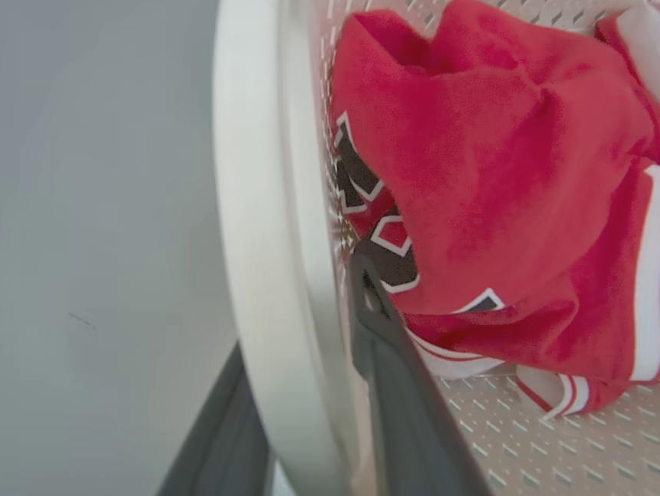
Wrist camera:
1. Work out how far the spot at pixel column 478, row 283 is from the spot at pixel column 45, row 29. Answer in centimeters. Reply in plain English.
The estimated distance from the spot at pixel column 45, row 29 to the spot at pixel column 478, row 283 is 26.6 cm.
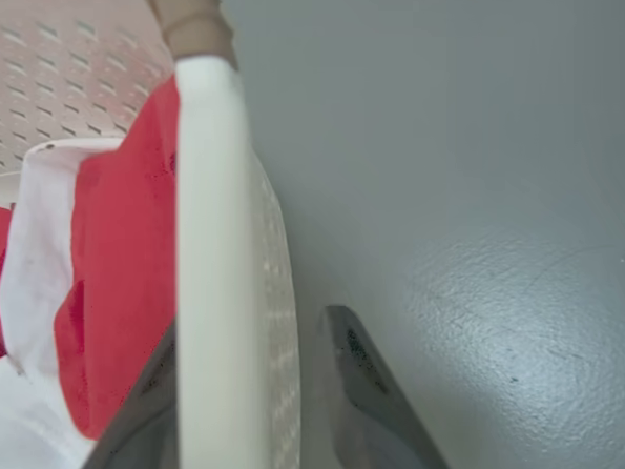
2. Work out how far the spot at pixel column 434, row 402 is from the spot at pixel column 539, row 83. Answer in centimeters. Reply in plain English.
The estimated distance from the spot at pixel column 539, row 83 to the spot at pixel column 434, row 402 is 12.8 cm.
